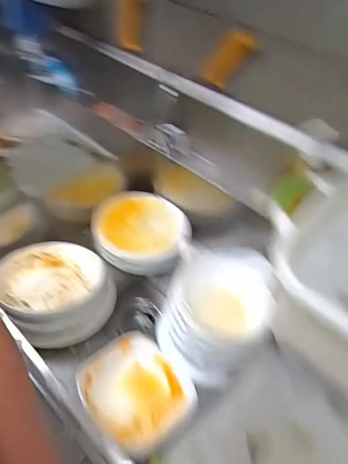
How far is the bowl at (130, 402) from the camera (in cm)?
56.4
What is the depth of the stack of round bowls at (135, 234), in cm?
95.9
